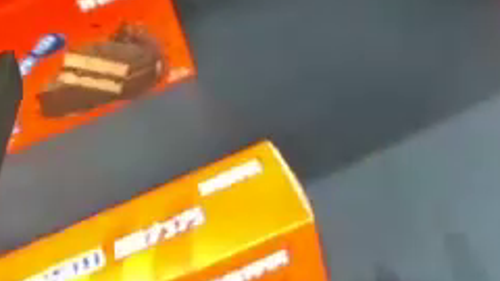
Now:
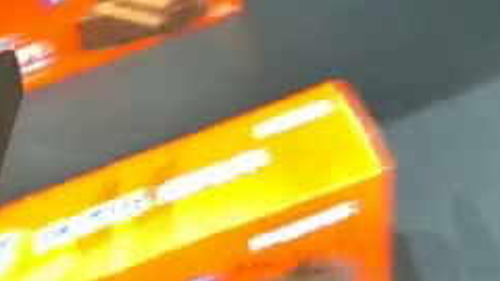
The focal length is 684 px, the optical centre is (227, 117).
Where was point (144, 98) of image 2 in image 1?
[108, 160]
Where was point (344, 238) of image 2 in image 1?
out of view
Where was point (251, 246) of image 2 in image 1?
out of view
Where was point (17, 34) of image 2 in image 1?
out of view
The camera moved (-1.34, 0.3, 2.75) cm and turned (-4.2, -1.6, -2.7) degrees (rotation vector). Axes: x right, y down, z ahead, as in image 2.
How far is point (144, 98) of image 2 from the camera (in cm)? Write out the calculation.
Match in image 1: (108, 160)
Lens distortion: small
Corrected for the turn = (108, 160) rotated by (4.2, 1.6, 2.7) degrees = (127, 105)
Parallax in x = 127 − 144 = -17 px
Pixels from centre = 127 − 227 = -100 px
Depth = (focal length × move right − pixels from centre × move ahead) ÷ parallax = (684 × (-1.34) − (-100) × 2.75) ÷ (-17) = (-916.56 − (-275)) ÷ (-17) = -641.56 ÷ (-17) = 37.7 cm
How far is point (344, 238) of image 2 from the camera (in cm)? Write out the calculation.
Match in image 1: out of view, so can't triangulate
Depth by eye ≈ 24.3 cm
